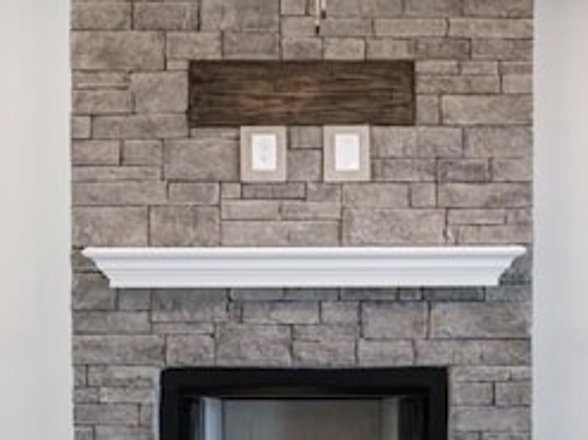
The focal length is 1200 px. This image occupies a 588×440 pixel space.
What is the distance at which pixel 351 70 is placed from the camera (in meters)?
3.96

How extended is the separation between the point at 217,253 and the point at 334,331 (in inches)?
18.9

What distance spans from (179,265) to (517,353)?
1.15 m

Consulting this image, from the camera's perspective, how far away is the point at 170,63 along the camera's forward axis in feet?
13.0

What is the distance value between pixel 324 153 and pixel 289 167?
0.13m

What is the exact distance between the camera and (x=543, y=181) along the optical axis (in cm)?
433

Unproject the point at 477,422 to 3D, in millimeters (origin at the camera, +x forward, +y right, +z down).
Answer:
(3926, 605, 667)

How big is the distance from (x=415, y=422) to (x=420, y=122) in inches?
39.3

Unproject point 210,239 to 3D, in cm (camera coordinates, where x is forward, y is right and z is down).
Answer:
(391, -27, 6)

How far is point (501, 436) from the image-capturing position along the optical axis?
154 inches

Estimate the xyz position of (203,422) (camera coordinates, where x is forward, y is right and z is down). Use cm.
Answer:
(411, -31, 70)

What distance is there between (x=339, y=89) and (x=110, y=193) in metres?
0.81

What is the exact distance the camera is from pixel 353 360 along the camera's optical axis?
393 centimetres

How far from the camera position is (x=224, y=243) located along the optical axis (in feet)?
12.8

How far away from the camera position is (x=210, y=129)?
3.94m

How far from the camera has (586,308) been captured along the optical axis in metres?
4.31

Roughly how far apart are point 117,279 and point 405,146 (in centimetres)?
102

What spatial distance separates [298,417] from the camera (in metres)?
4.25
